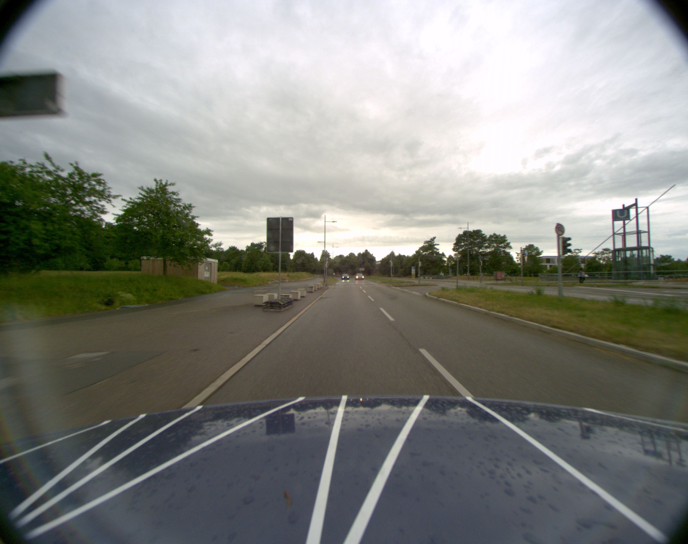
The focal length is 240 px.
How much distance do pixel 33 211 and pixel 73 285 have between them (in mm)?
3200

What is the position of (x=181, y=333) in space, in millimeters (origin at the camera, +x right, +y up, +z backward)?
(-4519, -1626, -6685)

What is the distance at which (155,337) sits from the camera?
6284mm

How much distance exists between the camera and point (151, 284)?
14164 millimetres

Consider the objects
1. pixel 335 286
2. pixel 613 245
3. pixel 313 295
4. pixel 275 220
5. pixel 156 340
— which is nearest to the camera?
pixel 156 340

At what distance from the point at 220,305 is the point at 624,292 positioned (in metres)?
28.7

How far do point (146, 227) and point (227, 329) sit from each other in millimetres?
13324

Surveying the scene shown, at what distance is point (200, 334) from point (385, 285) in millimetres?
27782

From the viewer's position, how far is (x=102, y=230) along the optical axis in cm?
1241

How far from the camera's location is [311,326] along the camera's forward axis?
7971 mm

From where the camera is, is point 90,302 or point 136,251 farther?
point 136,251

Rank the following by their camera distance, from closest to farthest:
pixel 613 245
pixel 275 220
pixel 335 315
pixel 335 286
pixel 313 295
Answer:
pixel 335 315
pixel 275 220
pixel 313 295
pixel 335 286
pixel 613 245

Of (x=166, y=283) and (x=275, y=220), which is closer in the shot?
(x=275, y=220)

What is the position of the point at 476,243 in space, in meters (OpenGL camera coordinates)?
(36.12, 8.49, -66.43)

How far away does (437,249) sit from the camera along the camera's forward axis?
65.5 metres

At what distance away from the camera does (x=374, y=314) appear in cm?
997

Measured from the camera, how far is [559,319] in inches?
280

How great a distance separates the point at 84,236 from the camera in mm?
12007

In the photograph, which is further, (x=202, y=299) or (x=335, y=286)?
(x=335, y=286)

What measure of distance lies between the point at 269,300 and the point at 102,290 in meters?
7.59

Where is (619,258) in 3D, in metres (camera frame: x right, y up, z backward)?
(38.81, 2.34, -34.17)

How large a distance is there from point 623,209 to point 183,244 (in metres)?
56.1

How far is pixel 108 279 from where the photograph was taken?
13.4 metres
